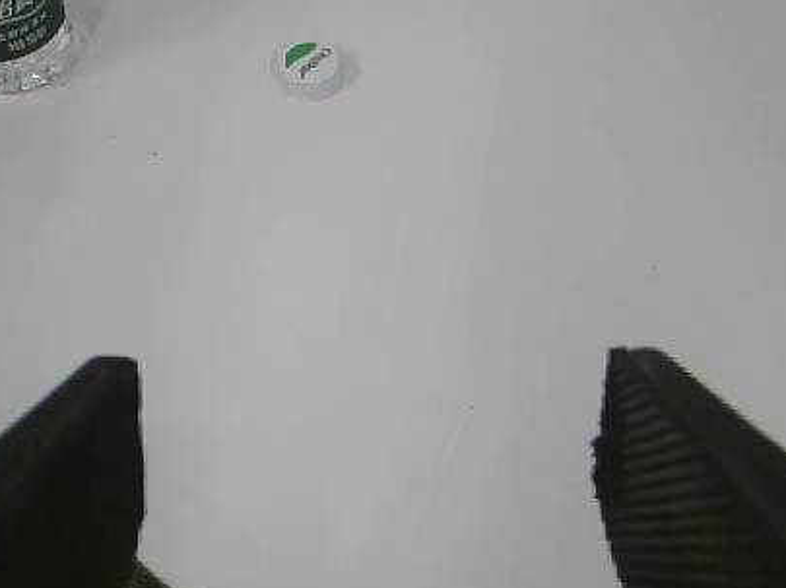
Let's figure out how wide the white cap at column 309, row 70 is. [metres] 0.033 metres.
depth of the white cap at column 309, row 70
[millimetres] 453 millimetres.
